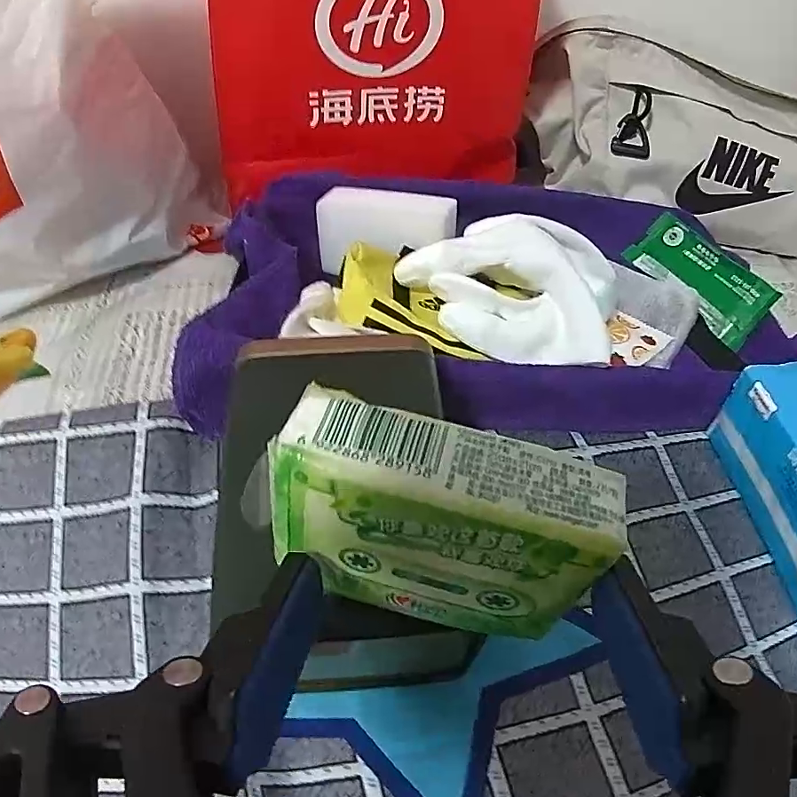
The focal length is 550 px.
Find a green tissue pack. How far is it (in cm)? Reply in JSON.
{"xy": [419, 515], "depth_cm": 10.3}
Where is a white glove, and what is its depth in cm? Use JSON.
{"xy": [556, 327], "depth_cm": 25.5}
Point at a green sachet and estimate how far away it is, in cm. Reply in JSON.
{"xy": [734, 298], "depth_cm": 33.2}
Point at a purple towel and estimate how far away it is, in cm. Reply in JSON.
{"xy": [271, 234], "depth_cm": 28.3}
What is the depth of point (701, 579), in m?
0.224
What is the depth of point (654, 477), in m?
0.259
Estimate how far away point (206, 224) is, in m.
0.360
